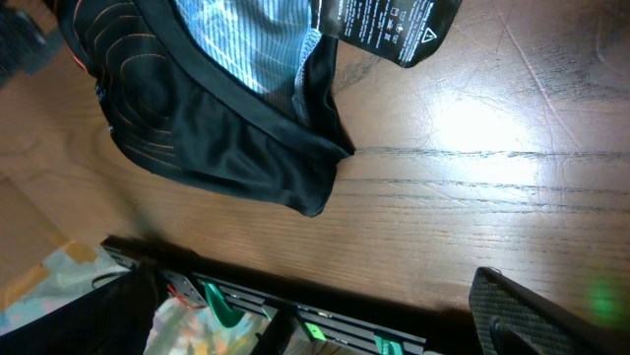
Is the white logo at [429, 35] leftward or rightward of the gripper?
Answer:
From what I can see, right.
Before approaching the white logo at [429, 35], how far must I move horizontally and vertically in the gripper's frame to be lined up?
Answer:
It's 46 millimetres to the right and 69 millimetres up.
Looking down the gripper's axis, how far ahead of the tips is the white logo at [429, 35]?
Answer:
It's 66 millimetres.
